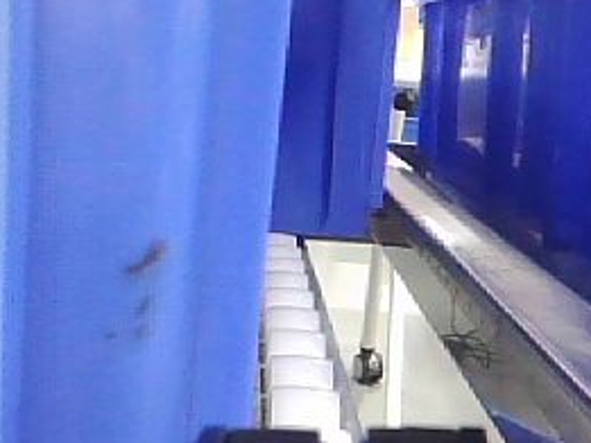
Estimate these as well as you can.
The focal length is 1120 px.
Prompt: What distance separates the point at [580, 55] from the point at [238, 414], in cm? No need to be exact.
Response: roughly 43 centimeters

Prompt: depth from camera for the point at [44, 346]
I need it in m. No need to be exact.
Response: About 0.17 meters from the camera.

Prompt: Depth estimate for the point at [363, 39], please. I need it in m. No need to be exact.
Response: It's roughly 0.62 meters from the lens.

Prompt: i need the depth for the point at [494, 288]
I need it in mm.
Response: It's about 433 millimeters away.

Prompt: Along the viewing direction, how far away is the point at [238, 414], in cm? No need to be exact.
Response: Looks like 21 centimeters.

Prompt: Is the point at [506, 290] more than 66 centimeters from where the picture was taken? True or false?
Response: False.

